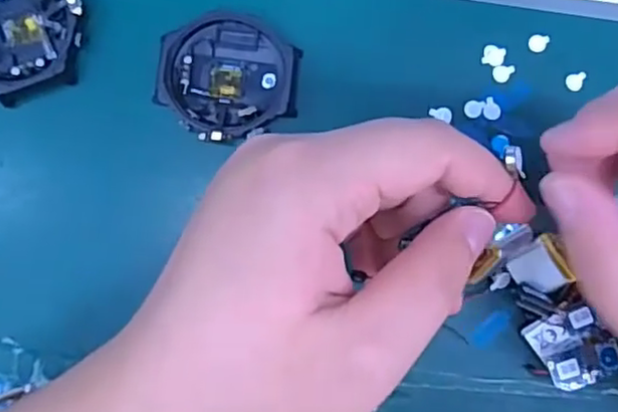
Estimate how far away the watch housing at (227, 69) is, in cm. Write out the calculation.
Edges: (155, 79), (297, 79)
True size ≈ 5.6 cm
Size in the image = 297 - 155 = 142 px
Focal length ≈ 660 px
Distance from the camera = focal length · true size / size in the image = 660 · 5.6 / 142 = 26.0 cm
